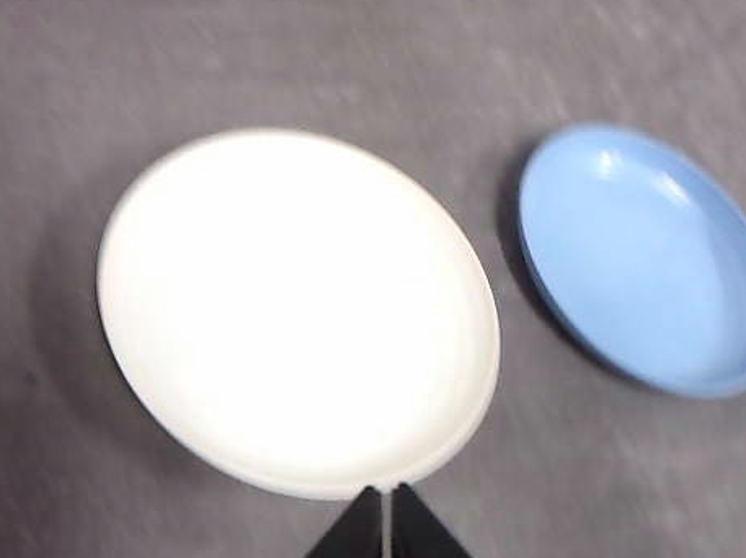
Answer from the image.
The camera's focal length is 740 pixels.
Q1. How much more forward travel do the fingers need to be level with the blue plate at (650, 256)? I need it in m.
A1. 0.387 metres.

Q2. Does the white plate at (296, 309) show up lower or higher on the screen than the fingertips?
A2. Higher.

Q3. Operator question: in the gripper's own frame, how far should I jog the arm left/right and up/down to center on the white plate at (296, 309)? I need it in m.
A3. Left by 0.049 metres, down by 0.055 metres.

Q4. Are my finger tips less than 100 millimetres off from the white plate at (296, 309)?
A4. No.

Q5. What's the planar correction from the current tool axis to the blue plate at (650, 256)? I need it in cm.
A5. Right by 17.8 centimetres, down by 6.0 centimetres.

